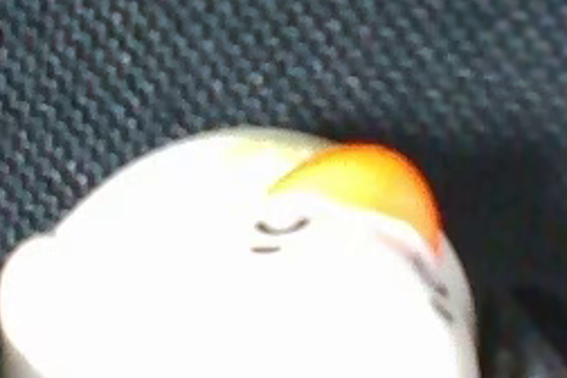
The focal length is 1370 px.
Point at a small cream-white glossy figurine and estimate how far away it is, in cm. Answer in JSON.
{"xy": [237, 338], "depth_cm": 10.2}
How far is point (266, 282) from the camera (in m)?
0.103
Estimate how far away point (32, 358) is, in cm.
10.7
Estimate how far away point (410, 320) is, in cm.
10.2
